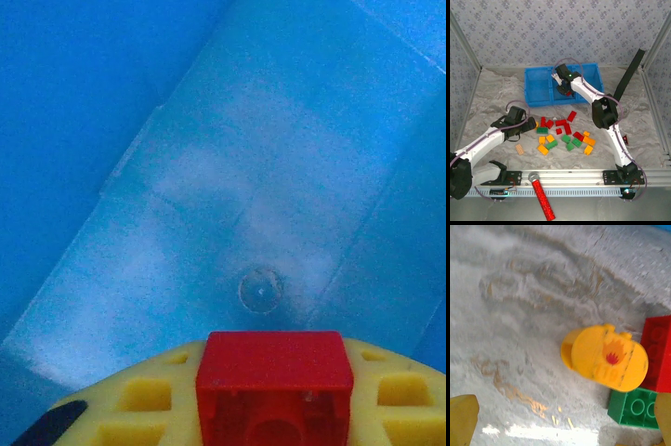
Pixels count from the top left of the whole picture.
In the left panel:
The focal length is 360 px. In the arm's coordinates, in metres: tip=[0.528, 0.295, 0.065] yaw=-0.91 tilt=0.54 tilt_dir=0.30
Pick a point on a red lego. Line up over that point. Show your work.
Red lego: pixel (276, 381)
Spot straight below the gripper: (272, 360)
Gap right in the picture: about -0.006 m
Gap up in the picture: about 0.006 m (measured parallel to the ground, though from here the point appears below the landing spot)
Picture right, in the arm's axes = (cos(yaw), sin(yaw)) = (cos(-0.91), sin(-0.91)) = (0.614, -0.790)
Picture up, in the arm's axes = (-sin(yaw), cos(yaw)) = (0.790, 0.614)
Move = gap right * picture right + gap up * picture up = -0.006 * (0.614, -0.790) + 0.006 * (0.790, 0.614) = (0.001, 0.008) m
New position = tip + move = (0.528, 0.295) + (0.001, 0.008) = (0.529, 0.303) m
Distance to move = sqrt(0.001^2 + 0.008^2) = 0.008 m
Lined up before moving (within 0.02 m)? 0.008 < 0.02, so yes
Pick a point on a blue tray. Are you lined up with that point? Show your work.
Blue tray: pixel (277, 205)
Spot straight below the gripper: (272, 360)
Gap right in the picture: about 0.010 m
Gap up in the picture: about 0.043 m
Picture right, in the arm's axes = (cos(yaw), sin(yaw)) = (cos(-0.91), sin(-0.91)) = (0.614, -0.790)
Picture up, in the arm's axes = (-sin(yaw), cos(yaw)) = (0.790, 0.614)
Move = gap right * picture right + gap up * picture up = 0.010 * (0.614, -0.790) + 0.043 * (0.790, 0.614) = (0.040, 0.019) m
New position = tip + move = (0.528, 0.295) + (0.040, 0.019) = (0.568, 0.314) m
Distance to move = sqrt(0.040^2 + 0.019^2) = 0.044 m
Lined up (within 0.02 m)? 0.044 >= 0.02, so no
